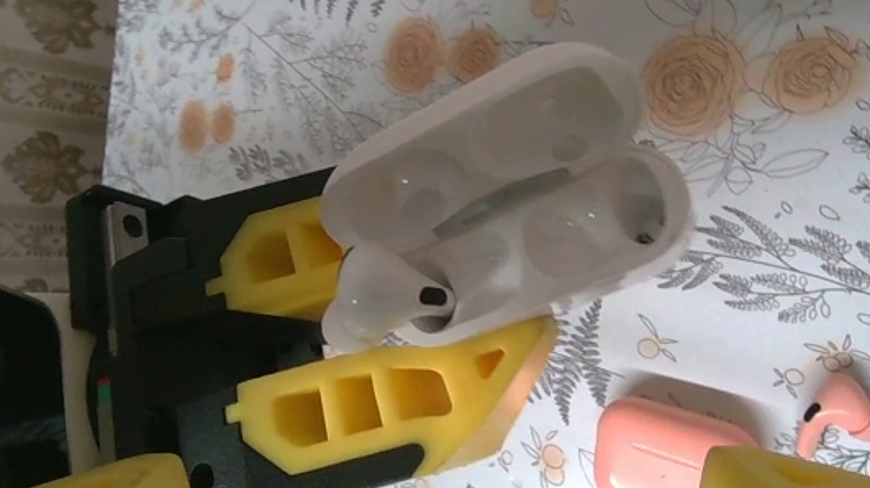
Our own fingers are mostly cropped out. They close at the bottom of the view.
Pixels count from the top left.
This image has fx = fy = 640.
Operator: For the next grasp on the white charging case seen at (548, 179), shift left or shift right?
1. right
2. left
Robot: 1
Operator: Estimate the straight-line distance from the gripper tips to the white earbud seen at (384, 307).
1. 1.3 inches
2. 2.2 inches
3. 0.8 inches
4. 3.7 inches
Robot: 1
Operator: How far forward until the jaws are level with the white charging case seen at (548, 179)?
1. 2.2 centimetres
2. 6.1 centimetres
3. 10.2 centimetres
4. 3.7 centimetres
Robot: 4
